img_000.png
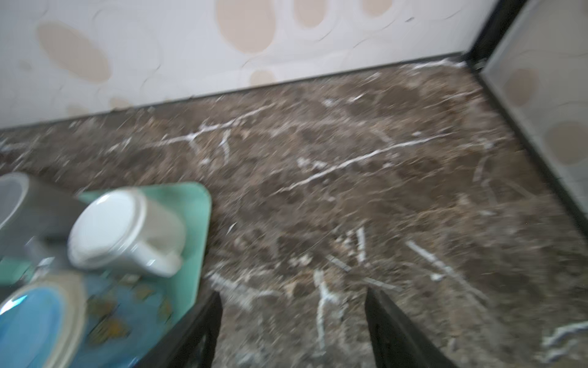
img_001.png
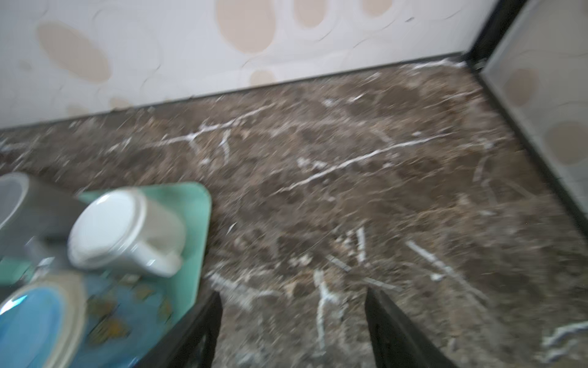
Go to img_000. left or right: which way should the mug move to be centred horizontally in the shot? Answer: Right.
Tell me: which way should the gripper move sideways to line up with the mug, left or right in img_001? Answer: Left.
